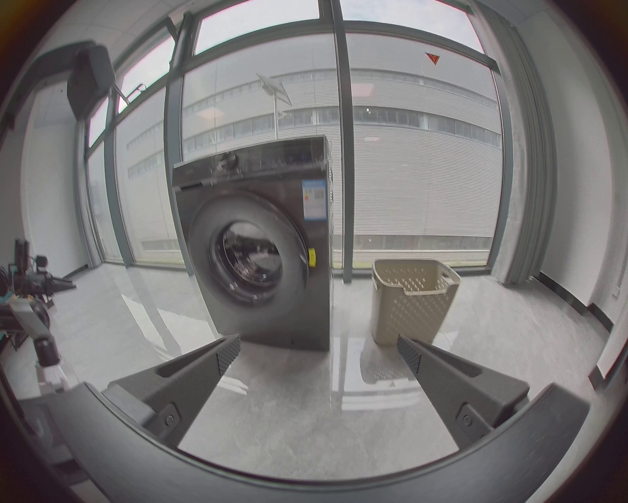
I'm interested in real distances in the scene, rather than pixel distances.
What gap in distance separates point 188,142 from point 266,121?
78.4 cm

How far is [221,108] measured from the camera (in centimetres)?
101.6

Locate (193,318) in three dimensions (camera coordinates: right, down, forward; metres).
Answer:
(-0.779, 0.429, 0.914)

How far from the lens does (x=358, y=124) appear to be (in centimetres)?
93.9

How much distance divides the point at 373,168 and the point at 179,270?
83.02 inches

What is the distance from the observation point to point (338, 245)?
1276 mm

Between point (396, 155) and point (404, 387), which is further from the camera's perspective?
point (396, 155)

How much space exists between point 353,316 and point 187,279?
150.8 centimetres

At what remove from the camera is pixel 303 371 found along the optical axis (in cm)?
63.3

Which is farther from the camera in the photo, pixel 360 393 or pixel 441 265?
pixel 441 265

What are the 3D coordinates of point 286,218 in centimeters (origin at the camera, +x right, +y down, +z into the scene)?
(-8.5, -10.1, 50.5)

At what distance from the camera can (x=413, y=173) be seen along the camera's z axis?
103.6 centimetres

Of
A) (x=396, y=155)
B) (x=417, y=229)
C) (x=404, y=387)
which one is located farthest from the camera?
(x=417, y=229)

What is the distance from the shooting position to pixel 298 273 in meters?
0.573

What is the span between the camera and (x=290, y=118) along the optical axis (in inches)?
40.32

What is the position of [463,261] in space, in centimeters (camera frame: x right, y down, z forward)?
(139.1, 9.4, 127.1)

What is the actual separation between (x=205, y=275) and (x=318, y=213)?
0.533m

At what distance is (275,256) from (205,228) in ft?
0.944

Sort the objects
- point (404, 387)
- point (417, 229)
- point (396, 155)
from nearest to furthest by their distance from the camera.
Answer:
point (404, 387) → point (396, 155) → point (417, 229)

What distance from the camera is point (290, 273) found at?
1.899 feet

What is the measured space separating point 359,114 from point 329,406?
1.534 meters

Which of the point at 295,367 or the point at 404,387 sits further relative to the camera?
the point at 295,367

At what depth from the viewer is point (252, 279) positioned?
26.24 inches
